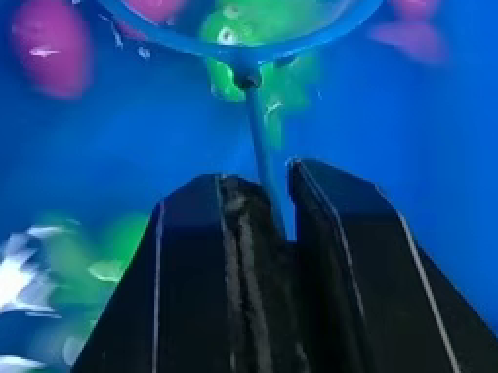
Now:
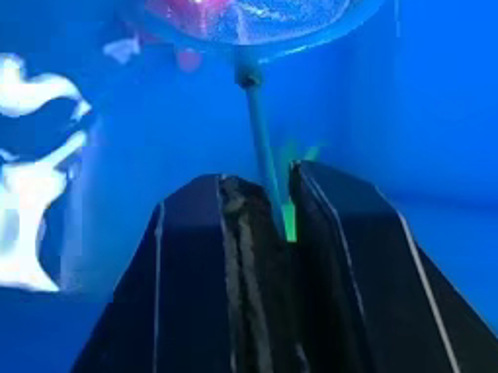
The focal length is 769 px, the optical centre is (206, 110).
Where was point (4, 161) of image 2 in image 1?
hidden
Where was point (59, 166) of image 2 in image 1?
hidden
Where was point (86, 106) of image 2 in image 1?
hidden
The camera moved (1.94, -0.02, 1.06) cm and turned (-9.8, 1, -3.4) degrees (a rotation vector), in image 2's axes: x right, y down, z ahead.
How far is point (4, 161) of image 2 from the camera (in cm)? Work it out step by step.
Match in image 1: hidden, so can't triangulate
Estimated depth ≈ 16.2 cm
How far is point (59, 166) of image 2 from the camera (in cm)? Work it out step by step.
Match in image 1: hidden, so can't triangulate
Estimated depth ≈ 16.9 cm
